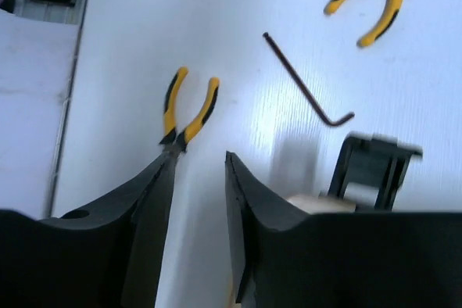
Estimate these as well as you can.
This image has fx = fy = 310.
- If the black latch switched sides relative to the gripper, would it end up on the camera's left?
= yes
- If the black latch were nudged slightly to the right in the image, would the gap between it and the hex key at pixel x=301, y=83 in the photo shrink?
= no
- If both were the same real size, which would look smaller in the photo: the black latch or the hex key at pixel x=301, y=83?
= the hex key
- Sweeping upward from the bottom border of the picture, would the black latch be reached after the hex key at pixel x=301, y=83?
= no
